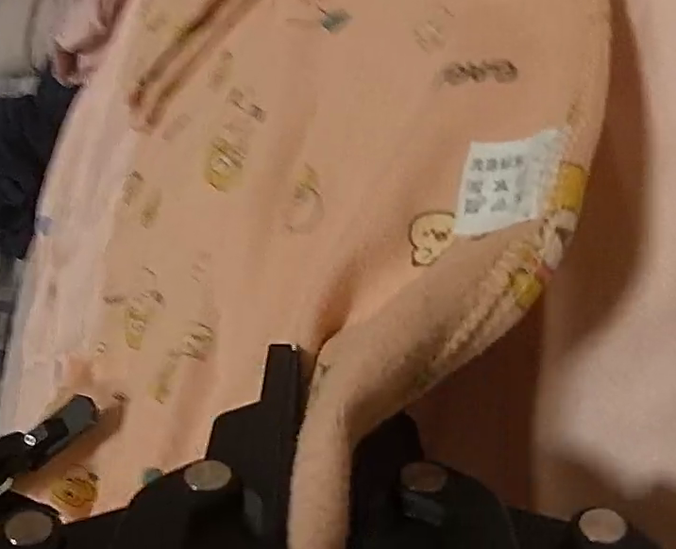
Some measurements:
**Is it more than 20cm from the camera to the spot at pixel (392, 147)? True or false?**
false

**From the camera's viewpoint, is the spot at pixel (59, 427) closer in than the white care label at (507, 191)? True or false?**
false

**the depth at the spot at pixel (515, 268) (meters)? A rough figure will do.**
Roughly 0.10m.

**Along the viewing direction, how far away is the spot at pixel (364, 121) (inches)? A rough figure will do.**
Somewhere near 7in.

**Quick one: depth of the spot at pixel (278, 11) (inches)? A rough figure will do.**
It's 10in away.

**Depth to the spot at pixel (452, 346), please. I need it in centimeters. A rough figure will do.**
Its depth is about 10cm.

